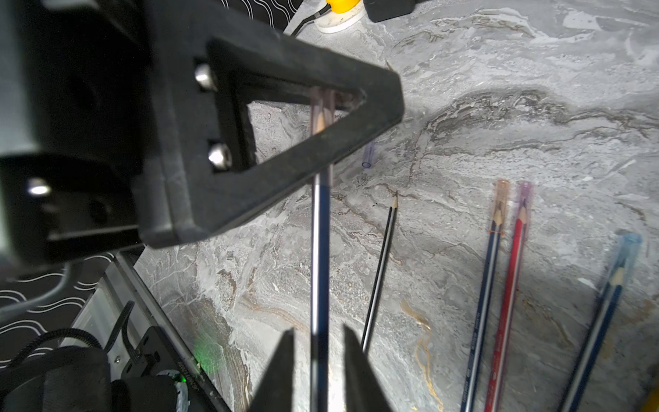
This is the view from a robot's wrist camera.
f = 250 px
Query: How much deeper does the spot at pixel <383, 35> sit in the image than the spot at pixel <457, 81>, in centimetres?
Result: 8.8 centimeters.
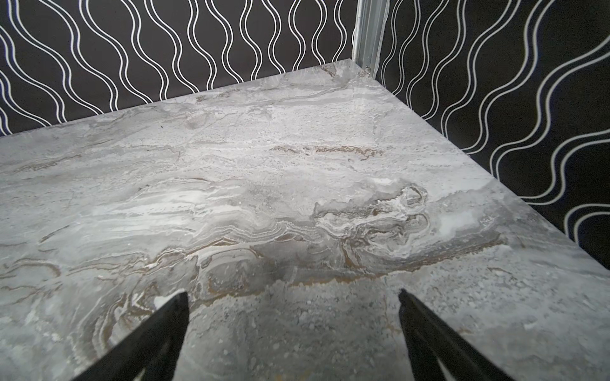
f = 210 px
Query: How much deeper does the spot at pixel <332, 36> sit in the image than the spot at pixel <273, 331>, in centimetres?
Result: 28.6 centimeters.
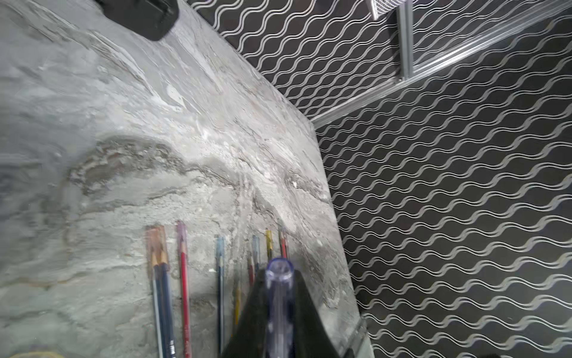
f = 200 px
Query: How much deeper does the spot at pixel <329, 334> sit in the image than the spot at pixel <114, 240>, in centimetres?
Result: 28.0 centimeters.
